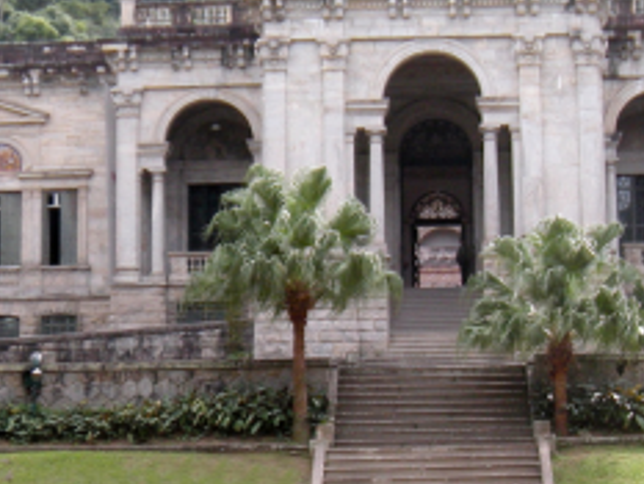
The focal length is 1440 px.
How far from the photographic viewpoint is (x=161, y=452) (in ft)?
86.4

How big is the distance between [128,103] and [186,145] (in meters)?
2.55

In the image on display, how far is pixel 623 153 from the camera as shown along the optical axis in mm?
39608

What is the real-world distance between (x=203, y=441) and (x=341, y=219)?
4.91 meters

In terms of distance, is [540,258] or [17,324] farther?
[17,324]

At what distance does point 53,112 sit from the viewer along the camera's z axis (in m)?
40.8

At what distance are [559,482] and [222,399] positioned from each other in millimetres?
6992

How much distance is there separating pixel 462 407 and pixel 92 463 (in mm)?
7526

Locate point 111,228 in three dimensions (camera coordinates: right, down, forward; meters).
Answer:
(-5.68, -0.36, 40.06)

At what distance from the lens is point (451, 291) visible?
36051 mm

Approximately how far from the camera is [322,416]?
2822 centimetres

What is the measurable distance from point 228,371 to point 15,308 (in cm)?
1309

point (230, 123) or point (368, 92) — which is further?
point (230, 123)

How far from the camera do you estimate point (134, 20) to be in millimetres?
39546

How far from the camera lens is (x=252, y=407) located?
2798 centimetres

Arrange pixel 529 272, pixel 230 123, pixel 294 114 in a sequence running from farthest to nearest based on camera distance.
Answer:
1. pixel 230 123
2. pixel 294 114
3. pixel 529 272

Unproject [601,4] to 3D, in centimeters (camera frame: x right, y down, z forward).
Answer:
(668, -570, 3425)

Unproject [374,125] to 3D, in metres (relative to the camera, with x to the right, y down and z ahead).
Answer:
(1.27, -2.77, 34.58)

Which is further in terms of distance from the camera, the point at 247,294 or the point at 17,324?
the point at 17,324

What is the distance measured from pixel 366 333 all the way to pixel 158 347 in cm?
470

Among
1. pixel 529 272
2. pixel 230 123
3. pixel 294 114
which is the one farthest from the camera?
pixel 230 123

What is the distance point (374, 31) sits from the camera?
34.6 metres

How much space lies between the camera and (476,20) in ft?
113
